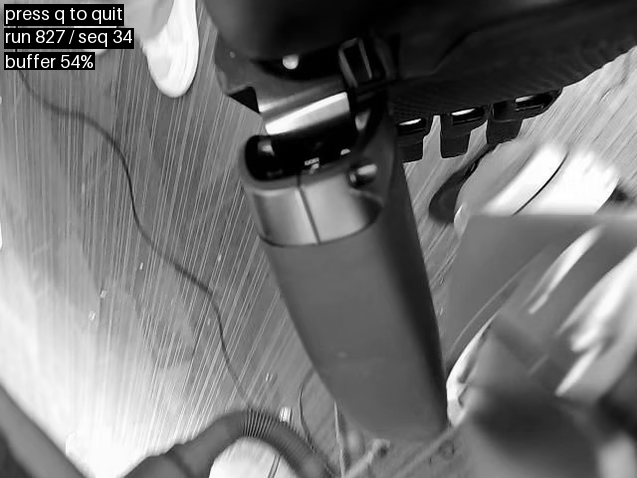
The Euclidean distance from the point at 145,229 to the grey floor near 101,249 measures 19.9 cm.
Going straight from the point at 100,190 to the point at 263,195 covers 104.1 cm.
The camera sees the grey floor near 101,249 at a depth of 92.1 cm.
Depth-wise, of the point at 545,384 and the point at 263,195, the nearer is the point at 263,195.
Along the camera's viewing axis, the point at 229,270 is 81.8 cm out.
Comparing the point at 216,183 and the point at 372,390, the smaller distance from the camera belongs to the point at 372,390.
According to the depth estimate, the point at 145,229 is 85.5 cm from the camera.
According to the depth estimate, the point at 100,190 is 86.3 cm from the camera.
